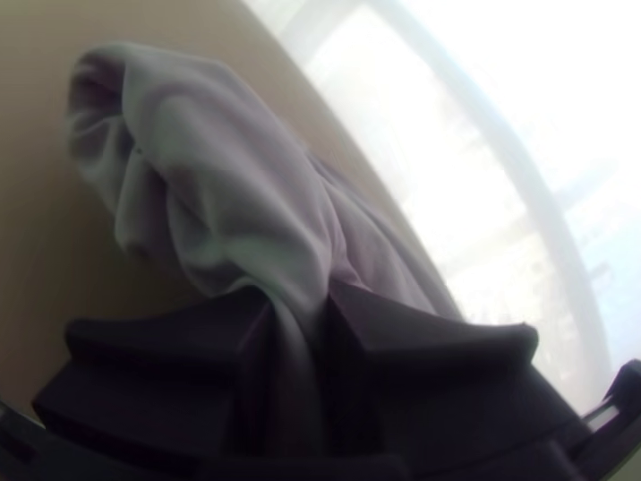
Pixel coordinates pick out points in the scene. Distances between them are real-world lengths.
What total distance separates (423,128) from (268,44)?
310 millimetres

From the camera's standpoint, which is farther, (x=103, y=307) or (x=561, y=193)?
(x=561, y=193)

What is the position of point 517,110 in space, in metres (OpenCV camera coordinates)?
(0.341, -0.208, 0.410)

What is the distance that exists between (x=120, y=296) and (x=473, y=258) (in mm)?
551

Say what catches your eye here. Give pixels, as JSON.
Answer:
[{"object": "t-shirt", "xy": [214, 150]}]

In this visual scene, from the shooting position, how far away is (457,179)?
19.85 inches

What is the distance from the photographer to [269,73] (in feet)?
1.040

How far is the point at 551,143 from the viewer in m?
0.396

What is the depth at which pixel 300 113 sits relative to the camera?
31.5 centimetres

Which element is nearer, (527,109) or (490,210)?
(527,109)

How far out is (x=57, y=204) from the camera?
0.115 m

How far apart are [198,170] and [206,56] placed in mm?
241

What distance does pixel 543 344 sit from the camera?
0.478 metres

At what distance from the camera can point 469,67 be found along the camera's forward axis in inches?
16.77

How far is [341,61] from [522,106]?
0.367 meters

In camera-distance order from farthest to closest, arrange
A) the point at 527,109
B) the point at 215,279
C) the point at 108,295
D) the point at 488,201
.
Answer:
the point at 488,201 → the point at 527,109 → the point at 108,295 → the point at 215,279

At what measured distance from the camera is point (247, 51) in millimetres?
309

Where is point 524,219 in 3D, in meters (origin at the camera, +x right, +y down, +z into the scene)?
(0.363, -0.025, 0.460)
